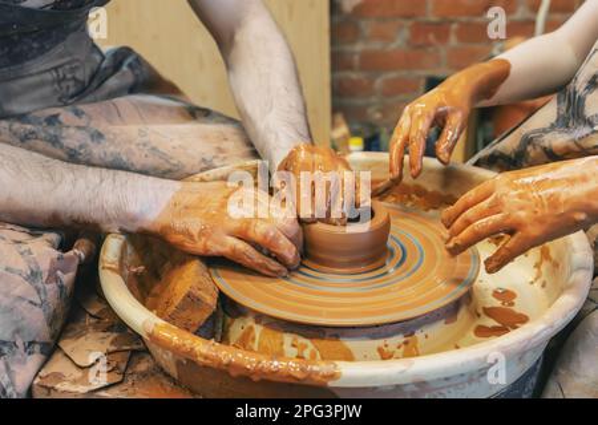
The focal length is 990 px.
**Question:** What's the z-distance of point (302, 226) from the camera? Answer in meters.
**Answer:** 1.136 m.

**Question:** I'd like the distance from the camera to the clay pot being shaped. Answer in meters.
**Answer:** 1.118 m.

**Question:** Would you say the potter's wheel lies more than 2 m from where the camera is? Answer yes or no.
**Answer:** No.

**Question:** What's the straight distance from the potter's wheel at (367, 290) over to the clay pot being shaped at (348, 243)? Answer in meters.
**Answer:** 0.056 m.

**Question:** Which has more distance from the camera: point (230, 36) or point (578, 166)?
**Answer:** Point (230, 36).

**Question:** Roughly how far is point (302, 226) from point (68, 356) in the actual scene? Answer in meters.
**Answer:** 0.299 m.

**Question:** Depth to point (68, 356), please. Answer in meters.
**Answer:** 1.095 m.

